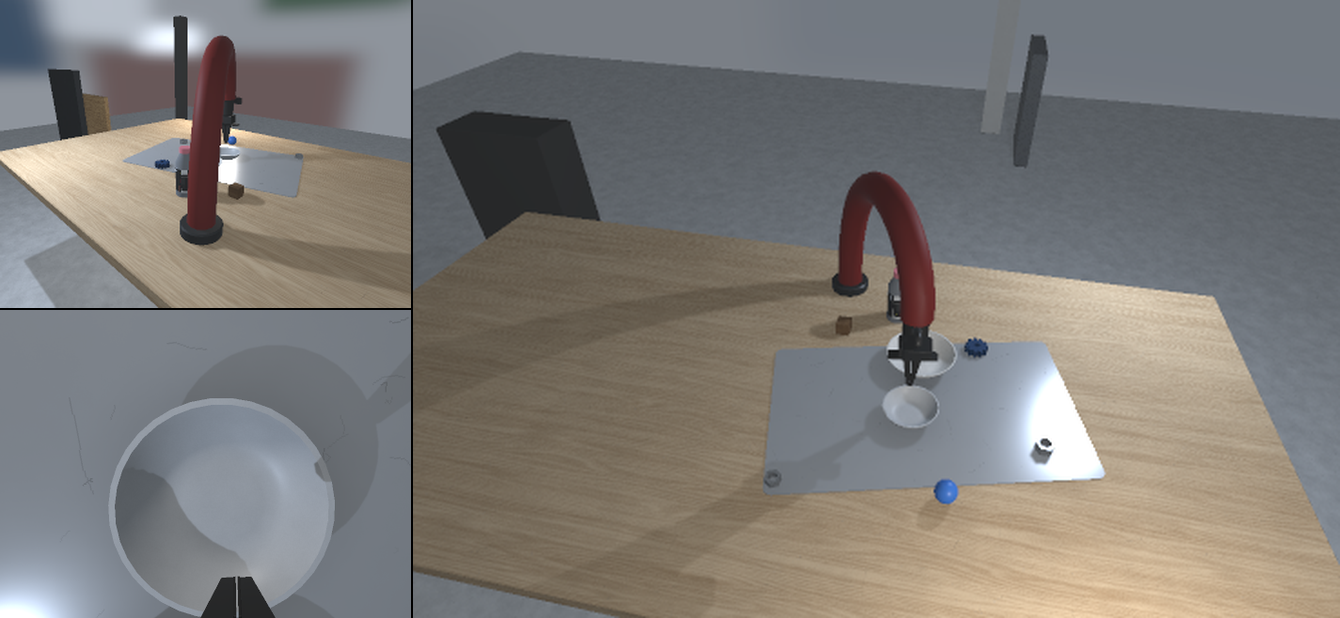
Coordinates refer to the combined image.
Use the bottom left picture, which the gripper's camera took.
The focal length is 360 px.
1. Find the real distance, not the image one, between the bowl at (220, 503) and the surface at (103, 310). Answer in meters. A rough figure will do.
0.12
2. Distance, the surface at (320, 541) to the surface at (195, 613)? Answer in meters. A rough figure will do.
0.07
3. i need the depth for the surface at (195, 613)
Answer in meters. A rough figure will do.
0.18
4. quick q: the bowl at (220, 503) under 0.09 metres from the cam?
no
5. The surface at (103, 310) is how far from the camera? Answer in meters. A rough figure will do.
0.19
